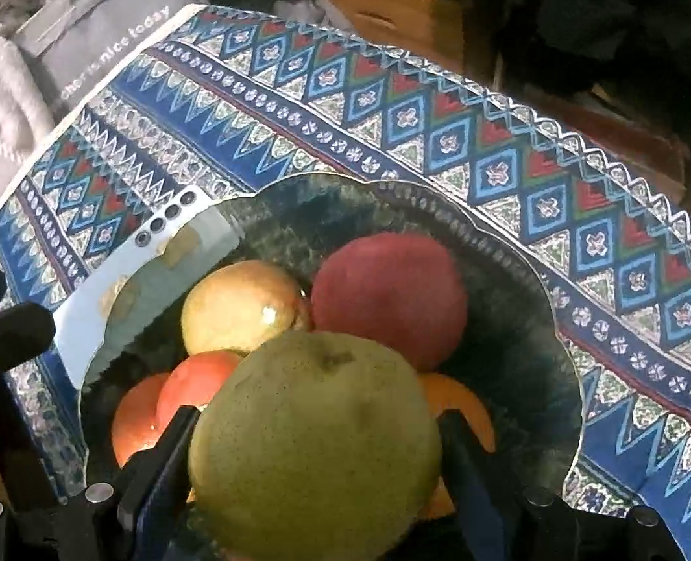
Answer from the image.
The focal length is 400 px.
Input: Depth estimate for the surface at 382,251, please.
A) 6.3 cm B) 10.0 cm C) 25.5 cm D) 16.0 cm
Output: D
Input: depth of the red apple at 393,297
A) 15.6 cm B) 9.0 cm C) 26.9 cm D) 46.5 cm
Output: A
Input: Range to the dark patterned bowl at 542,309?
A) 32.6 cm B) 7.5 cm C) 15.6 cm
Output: C
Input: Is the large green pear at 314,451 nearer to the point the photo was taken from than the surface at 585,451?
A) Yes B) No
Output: A
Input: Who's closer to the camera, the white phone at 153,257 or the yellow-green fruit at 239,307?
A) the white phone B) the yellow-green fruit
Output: B
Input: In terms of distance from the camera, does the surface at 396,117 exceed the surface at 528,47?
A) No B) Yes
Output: A
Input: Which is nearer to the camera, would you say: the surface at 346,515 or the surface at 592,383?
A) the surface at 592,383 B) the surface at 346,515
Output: B
